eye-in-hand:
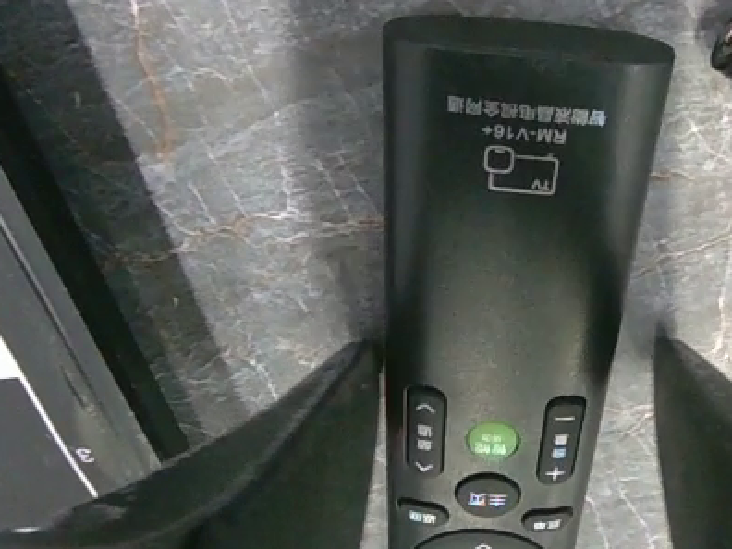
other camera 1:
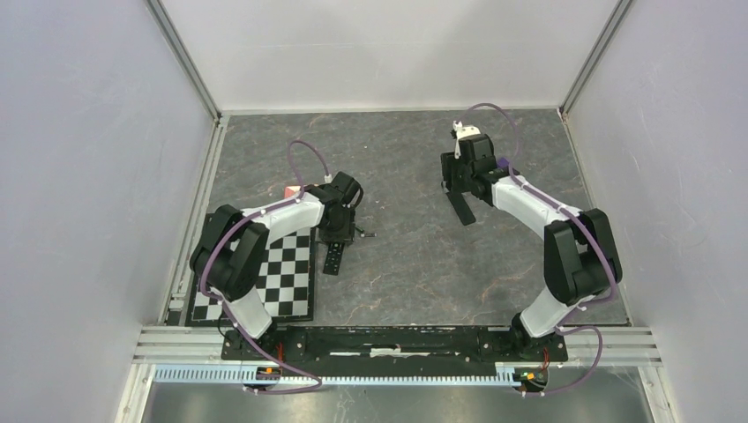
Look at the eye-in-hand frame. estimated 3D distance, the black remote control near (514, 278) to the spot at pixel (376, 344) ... 3.9 cm
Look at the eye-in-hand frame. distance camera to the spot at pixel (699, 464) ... 10.3 cm
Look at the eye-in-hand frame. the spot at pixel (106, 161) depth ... 13.7 cm
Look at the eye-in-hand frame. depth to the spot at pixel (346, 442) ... 12.3 cm
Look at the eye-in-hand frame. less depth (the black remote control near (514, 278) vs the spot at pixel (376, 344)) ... the black remote control near (514, 278)
